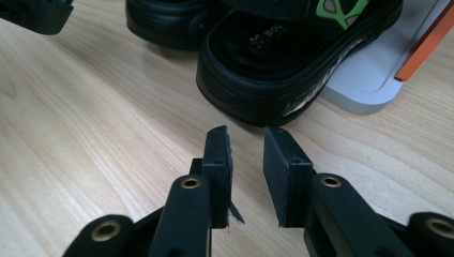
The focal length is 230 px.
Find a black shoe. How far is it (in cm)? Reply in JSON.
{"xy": [173, 24], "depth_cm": 14.2}
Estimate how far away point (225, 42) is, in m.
0.134
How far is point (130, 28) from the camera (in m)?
0.160
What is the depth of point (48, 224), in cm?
13.2
